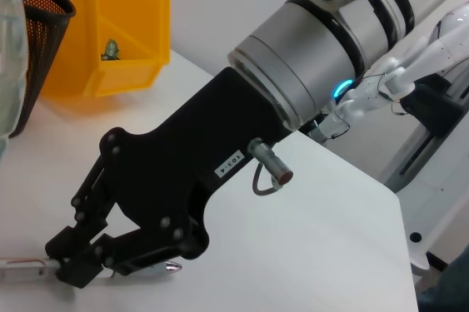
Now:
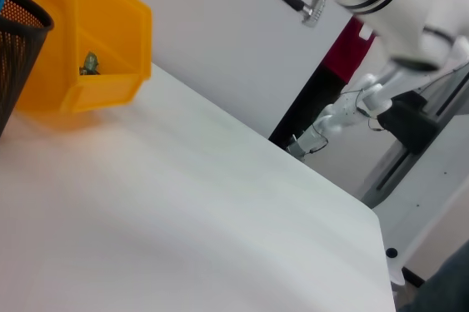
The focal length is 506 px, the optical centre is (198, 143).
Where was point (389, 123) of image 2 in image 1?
[412, 107]
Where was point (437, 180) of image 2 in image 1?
[462, 164]
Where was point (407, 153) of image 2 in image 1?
[431, 137]
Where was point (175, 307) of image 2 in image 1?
[195, 279]
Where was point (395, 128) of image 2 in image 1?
[418, 112]
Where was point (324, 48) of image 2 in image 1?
hidden
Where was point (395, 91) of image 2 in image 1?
[418, 74]
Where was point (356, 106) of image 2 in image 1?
[378, 90]
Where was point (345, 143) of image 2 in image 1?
[367, 128]
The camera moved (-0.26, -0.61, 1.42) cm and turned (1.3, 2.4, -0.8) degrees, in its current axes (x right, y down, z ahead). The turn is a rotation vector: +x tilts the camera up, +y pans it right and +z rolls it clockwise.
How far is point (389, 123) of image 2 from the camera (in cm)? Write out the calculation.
Same point in image 1: (412, 107)
Lens distortion: small
Corrected for the turn = (412, 107) rotated by (-1.3, -2.4, 0.8) degrees = (388, 122)
Disparity in x = 388 − 389 = -1 px, too small to triangulate
Depth ≈ 203.4 cm
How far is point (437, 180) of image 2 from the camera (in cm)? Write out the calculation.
Same point in image 1: (462, 164)
Lens distortion: small
Corrected for the turn = (462, 164) rotated by (-1.3, -2.4, 0.8) degrees = (436, 178)
Disparity in y = 178 − 180 = -2 px, too small to triangulate
Depth ≈ 205.6 cm
